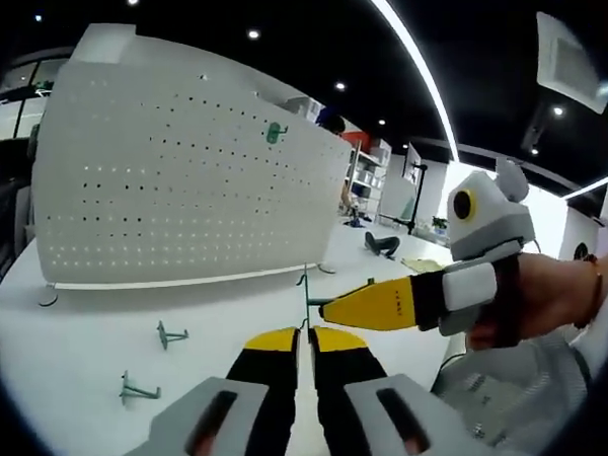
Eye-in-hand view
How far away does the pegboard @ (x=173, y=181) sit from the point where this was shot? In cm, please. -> 29.8 centimeters
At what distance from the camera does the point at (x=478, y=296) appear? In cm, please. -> 8.0 centimeters
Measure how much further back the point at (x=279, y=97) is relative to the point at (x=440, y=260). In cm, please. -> 186.6 centimeters
